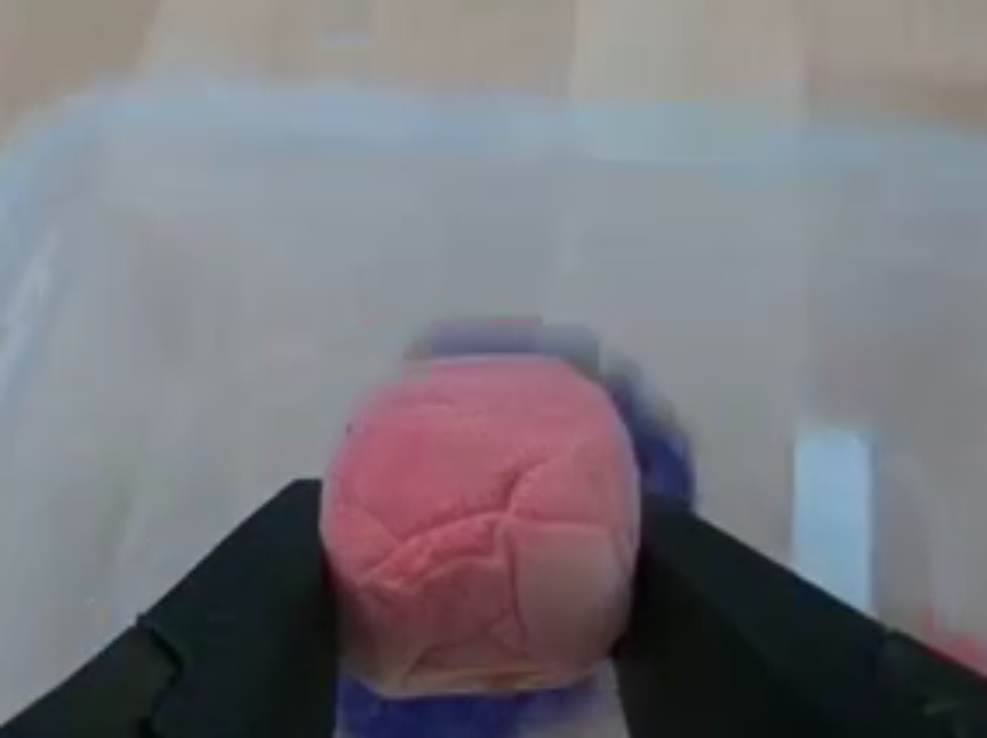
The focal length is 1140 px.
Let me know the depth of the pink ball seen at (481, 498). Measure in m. 0.09 m
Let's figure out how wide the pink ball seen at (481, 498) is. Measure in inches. 1 in
